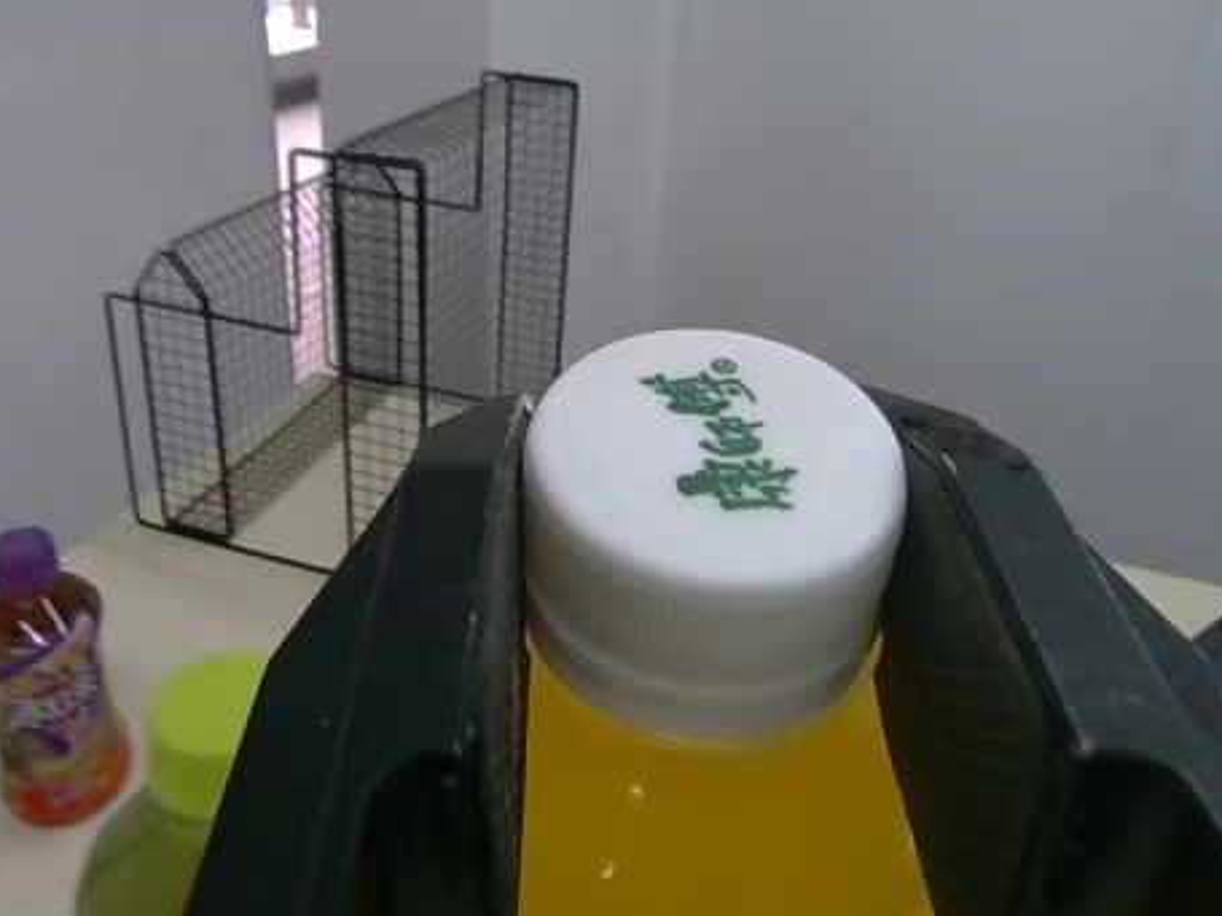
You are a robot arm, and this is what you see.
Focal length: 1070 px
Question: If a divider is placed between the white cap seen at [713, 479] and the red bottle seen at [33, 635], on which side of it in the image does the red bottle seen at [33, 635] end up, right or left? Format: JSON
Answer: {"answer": "left"}

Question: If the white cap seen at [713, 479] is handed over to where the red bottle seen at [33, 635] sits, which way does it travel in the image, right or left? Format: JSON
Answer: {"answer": "left"}

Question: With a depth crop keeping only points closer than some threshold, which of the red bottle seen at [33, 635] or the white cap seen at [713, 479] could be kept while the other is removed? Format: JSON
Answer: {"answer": "the white cap"}

